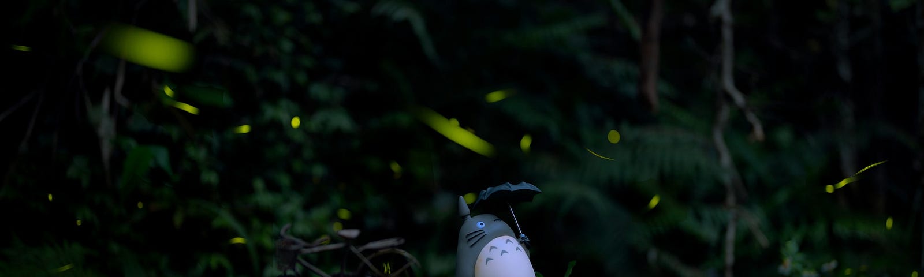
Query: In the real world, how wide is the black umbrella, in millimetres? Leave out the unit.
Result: 53
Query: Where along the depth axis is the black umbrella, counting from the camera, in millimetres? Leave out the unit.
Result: 713
